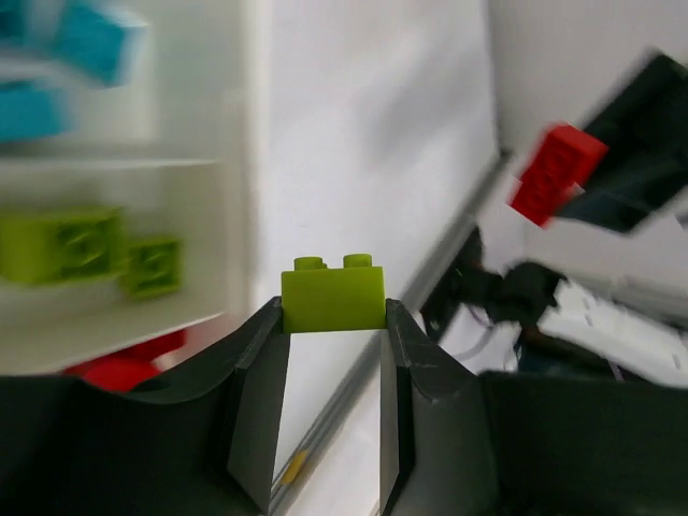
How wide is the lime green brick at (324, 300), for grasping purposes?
~1.9 centimetres
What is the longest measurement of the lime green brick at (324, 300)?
~3.1 centimetres
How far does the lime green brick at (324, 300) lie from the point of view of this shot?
~12.9 centimetres
